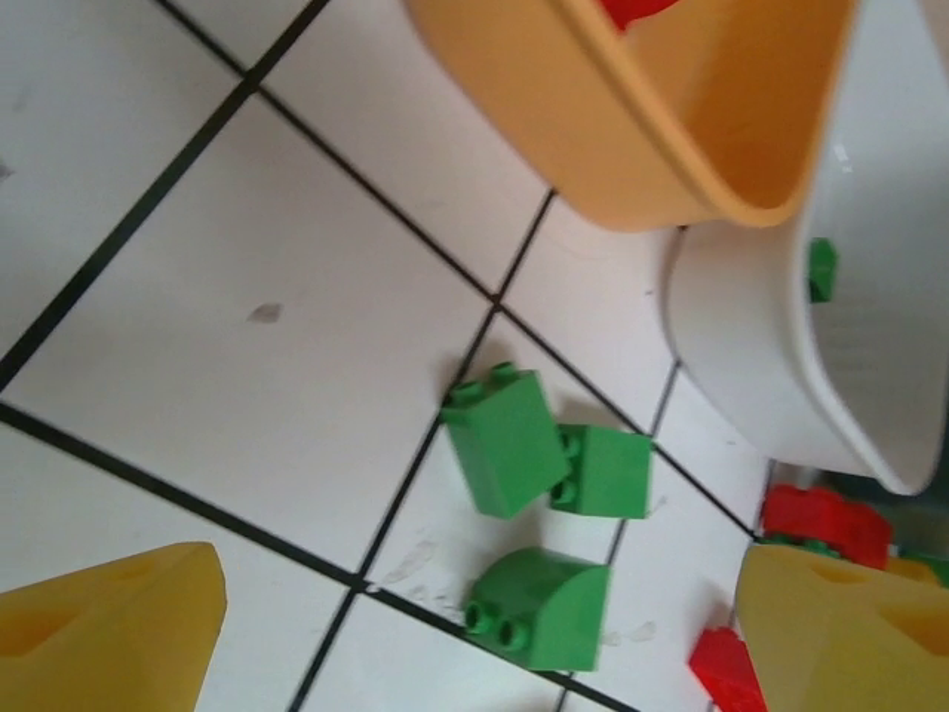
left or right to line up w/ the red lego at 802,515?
right
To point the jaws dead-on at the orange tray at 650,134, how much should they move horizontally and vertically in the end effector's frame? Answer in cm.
4.8 centimetres to the right / 5.6 centimetres up
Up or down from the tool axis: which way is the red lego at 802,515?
down
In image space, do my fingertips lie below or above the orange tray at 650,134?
below
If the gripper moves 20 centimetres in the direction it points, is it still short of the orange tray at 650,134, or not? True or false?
false
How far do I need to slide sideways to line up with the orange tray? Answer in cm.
4.8 centimetres to the right
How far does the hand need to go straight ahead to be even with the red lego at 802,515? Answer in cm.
15.7 centimetres
